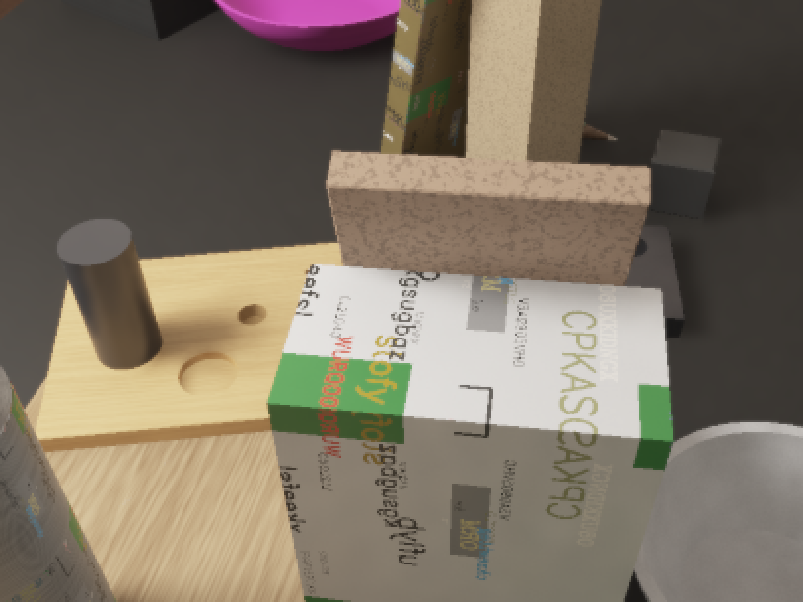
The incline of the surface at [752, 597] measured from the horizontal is 0°.
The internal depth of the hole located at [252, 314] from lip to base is 0.8 cm.
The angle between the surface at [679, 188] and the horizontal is 90°.
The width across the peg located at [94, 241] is 3.1 cm.
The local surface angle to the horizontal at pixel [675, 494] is 61°.
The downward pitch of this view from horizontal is 42°.
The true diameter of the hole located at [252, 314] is 1.4 cm.
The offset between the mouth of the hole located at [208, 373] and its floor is 0.4 cm.
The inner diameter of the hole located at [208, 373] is 2.7 cm.
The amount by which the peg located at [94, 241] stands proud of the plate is 6.2 cm.
